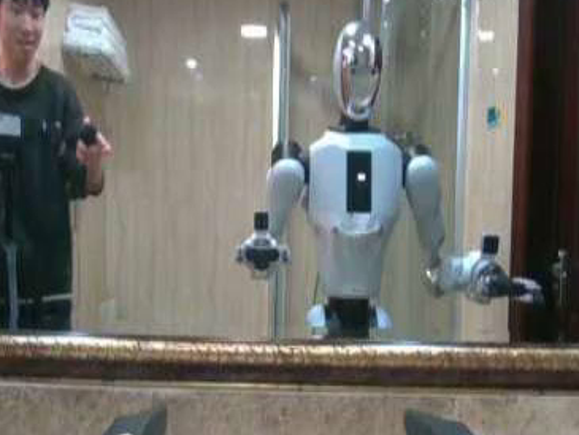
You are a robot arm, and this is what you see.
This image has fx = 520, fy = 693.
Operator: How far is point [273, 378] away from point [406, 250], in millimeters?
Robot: 1543 millimeters
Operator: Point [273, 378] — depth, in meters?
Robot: 0.63 meters
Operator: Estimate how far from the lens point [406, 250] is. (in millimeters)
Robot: 2090 millimeters
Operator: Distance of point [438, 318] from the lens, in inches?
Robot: 82 inches
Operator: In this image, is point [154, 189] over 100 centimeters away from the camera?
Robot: Yes
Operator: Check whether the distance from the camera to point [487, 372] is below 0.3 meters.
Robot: No
